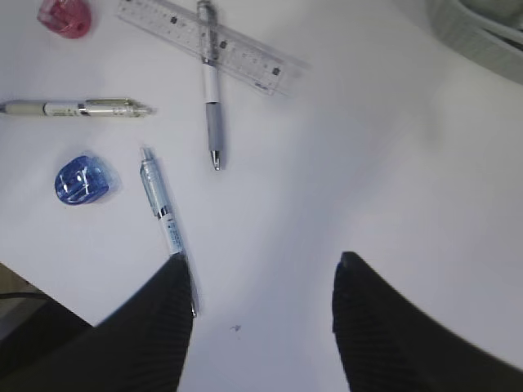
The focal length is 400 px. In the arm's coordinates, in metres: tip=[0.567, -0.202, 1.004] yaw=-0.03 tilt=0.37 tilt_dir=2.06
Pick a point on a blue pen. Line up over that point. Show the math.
Blue pen: pixel (163, 216)
Where the gripper would land: (303, 185)
Error right in the picture: about -0.116 m
Error up in the picture: about -0.027 m
Picture right, in the arm's axes = (cos(yaw), sin(yaw)) = (cos(-0.03), sin(-0.03)) = (1.000, -0.030)
Picture up, in the arm's axes = (-sin(yaw), cos(yaw)) = (0.030, 1.000)
Move = error right * picture right + error up * picture up = -0.116 * (1.000, -0.030) + (-0.027) * (0.030, 1.000) = (-0.117, -0.024) m
Goal = tip + move = (0.567, -0.202) + (-0.117, -0.024) = (0.450, -0.226) m
Length of the move = sqrt((-0.117)^2 + (-0.024)^2) = 0.119 m
Lined up before moving (within 0.02 m)? 0.119 >= 0.02, so no
